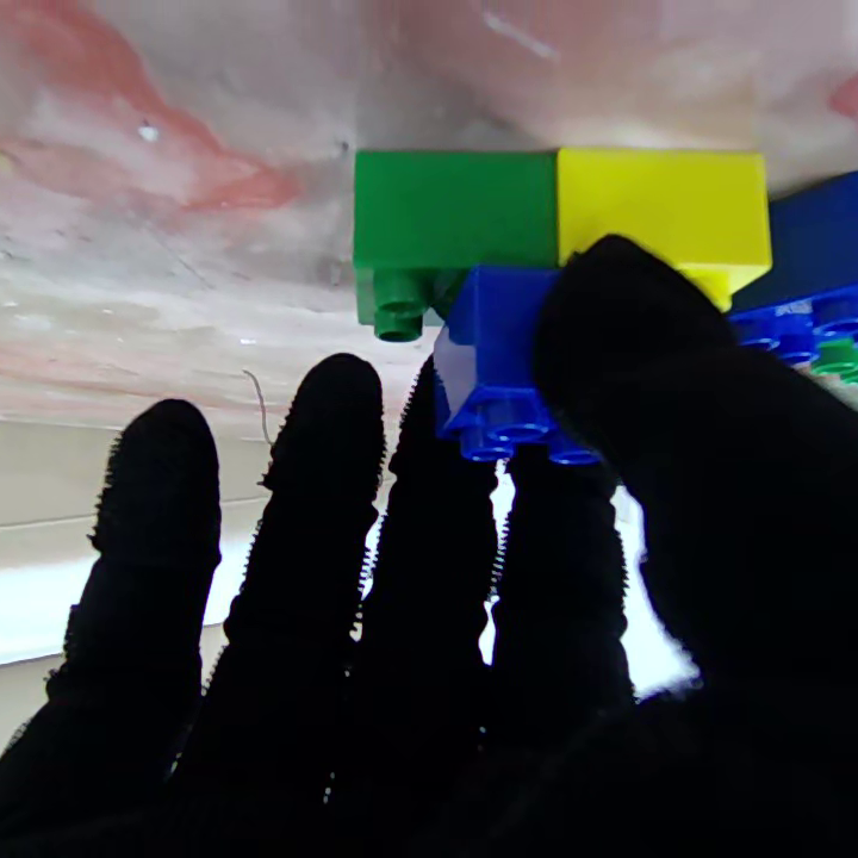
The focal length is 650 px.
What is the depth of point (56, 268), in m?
0.158
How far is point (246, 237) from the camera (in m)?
0.136
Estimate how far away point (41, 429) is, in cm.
39.9
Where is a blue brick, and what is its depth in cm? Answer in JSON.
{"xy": [492, 415], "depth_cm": 10.2}
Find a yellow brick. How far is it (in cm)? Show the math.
Position in the image: (678, 200)
Edge pixels: (559, 226), (768, 232)
Size in the image = sqrt((768 - 559)^2 + (232 - 226)^2) = 209 px
True size ≈ 3.3 cm
Depth = focal length * true size / size in the image = 650 * 3.3 / 209 = 10.3 cm
